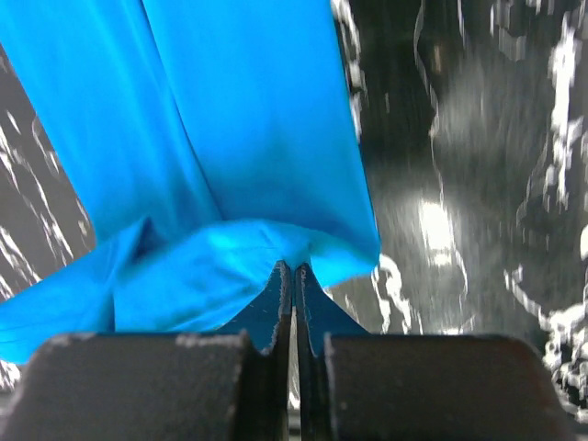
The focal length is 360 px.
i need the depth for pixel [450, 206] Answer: Roughly 21.3 centimeters
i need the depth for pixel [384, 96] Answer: Roughly 19.9 centimeters
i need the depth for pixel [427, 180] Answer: Roughly 21.1 centimeters
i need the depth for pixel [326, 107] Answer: Roughly 20.7 centimeters
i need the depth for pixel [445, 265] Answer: Roughly 22.9 centimeters
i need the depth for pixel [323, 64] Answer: Roughly 19.8 centimeters
